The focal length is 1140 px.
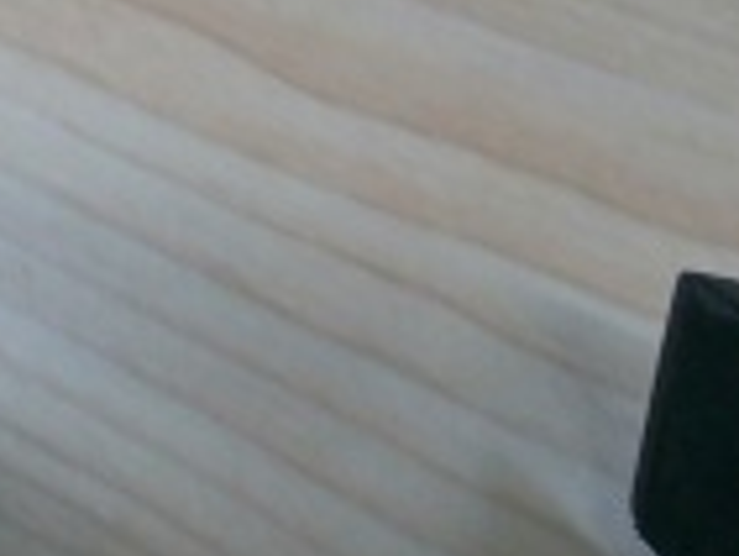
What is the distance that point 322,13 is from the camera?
0.144 m

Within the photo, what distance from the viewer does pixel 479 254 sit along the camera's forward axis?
0.130m

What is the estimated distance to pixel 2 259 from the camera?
0.387ft

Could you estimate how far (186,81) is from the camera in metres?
0.135

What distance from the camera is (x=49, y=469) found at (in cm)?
10.8

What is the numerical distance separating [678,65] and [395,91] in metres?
0.034

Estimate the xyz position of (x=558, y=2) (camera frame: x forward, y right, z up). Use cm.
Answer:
(15.1, 2.2, 3.4)

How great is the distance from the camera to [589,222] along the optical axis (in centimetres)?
13.4

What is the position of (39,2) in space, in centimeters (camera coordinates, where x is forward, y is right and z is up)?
(13.7, -4.1, 3.4)

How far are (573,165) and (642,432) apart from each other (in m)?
0.032

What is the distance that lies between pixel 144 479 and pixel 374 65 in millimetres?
59

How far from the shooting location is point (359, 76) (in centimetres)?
14.0

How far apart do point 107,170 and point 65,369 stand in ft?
0.083

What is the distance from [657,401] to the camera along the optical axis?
99 mm

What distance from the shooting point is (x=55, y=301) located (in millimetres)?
117

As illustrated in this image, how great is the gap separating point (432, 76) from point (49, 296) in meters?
0.054

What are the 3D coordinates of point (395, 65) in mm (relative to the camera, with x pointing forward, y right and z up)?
(141, 2, 25)

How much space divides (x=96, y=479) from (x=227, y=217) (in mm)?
34
